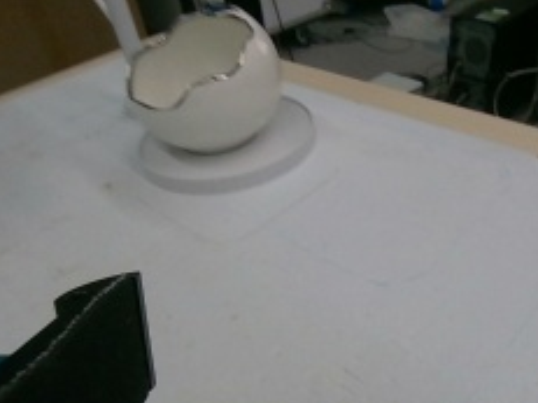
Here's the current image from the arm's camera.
Would the eggshell-shaped bowl make it through a 20 centimetres-wide passage? (yes/no)
Yes.

